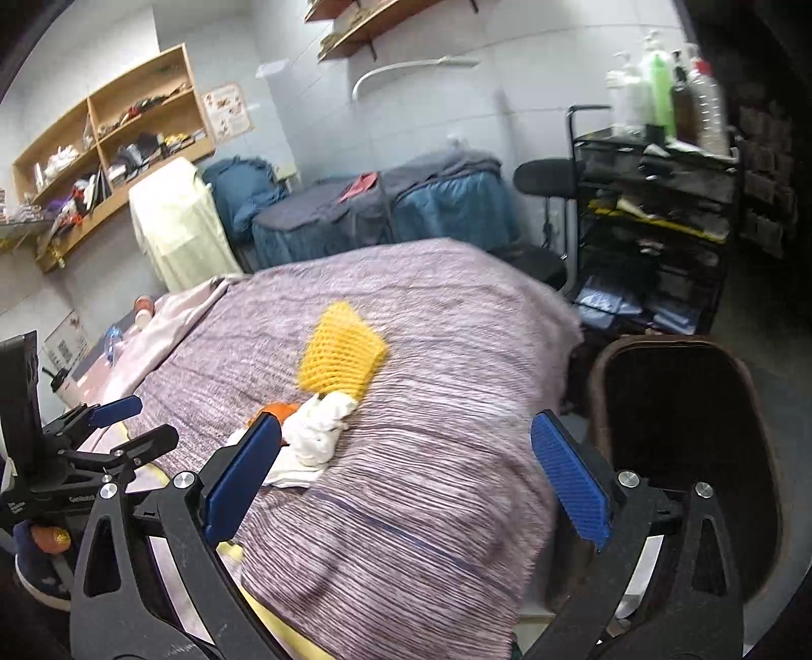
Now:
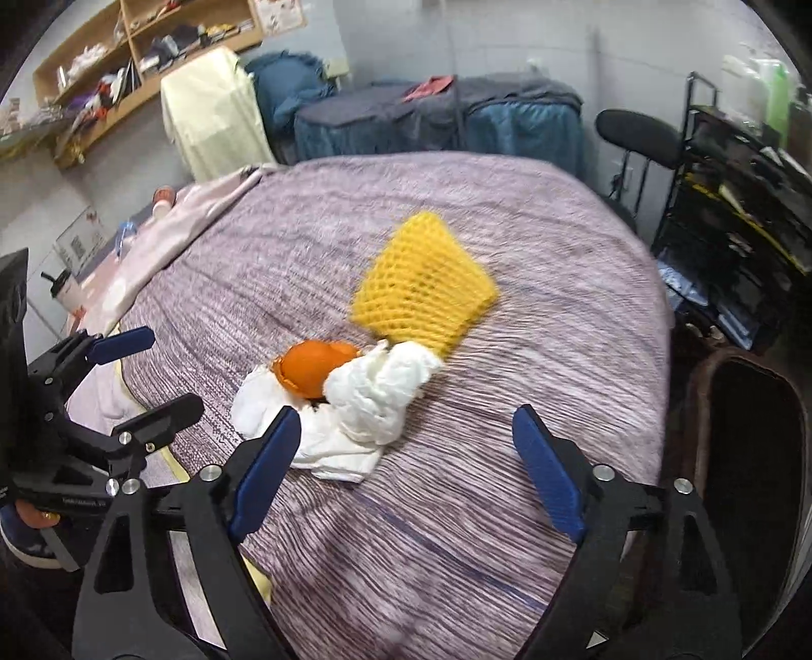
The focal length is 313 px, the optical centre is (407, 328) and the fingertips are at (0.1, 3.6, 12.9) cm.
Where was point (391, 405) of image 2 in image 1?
[322, 430]
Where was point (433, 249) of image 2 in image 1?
[344, 327]
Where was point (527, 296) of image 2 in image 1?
[408, 345]
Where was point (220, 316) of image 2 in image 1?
[207, 397]
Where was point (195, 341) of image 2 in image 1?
[190, 417]
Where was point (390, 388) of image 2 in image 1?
[319, 420]
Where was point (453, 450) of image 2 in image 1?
[361, 451]
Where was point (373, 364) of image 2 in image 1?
[310, 408]
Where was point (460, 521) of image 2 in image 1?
[363, 491]
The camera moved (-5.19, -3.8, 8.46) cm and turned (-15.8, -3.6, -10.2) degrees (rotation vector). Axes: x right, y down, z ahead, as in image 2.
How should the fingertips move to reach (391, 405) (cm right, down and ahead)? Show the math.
Same point in image 1: (322, 430)
Lens distortion: too large to triangulate
Depth by eye ≈ 16.4 cm
Right of the camera = (x − centre x) × depth / focal length = (391 − 407) × 16.4 / 313 = -0.8 cm
Down from the camera = (y − centre y) × depth / focal length = (405 − 328) × 16.4 / 313 = 4.0 cm
From the fingertips = (right, down, depth) − fingertips = (-0.8, 4.0, 16.4) − (0.1, 3.6, 12.9) = (-0.9, 0.4, 3.5) cm
Between the fingers? no
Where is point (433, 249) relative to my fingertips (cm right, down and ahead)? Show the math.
Same point in image 1: (344, 327)
Lens distortion: small
Without the rotation = (344, 327) rotated by (15.8, 3.6, 10.2) degrees = (371, 229)
Shift in x = 371 − 433 = -62 px
Pixels from centre = 371 − 407 = -36 px
Depth = (focal length × move right − pixels from centre × move ahead) / shift = (313 × (-5.19) − (-36) × 8.46) / (-62) = (-1624.47 − (-304.56)) / (-62) = -1319.91 / (-62) = 21.3 cm
Right of the camera = (x − centre x) × depth / focal length = (433 − 407) × 21.3 / 313 = 1.8 cm
Down from the camera = (y − centre y) × depth / focal length = (249 − 328) × 21.3 / 313 = -5.4 cm
From the fingertips = (right, down, depth) − fingertips = (1.8, -5.4, 21.3) − (0.1, 3.6, 12.9) = (1.7, -9.0, 8.4) cm
Between the fingers? no
